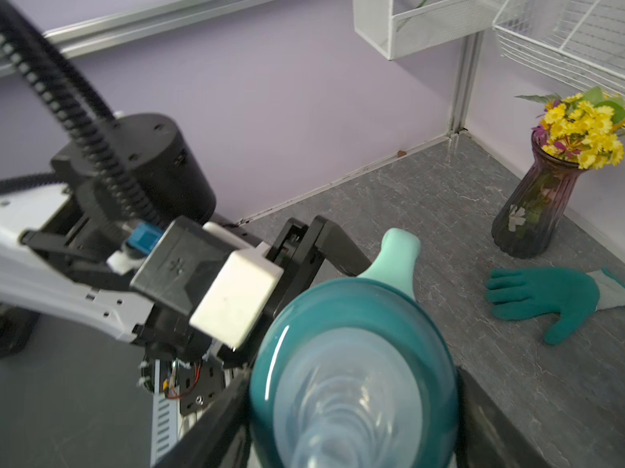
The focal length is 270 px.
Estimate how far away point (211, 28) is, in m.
0.450
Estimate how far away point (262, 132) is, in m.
0.591
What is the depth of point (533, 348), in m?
0.426
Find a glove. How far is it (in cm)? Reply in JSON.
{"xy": [528, 292], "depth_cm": 46.3}
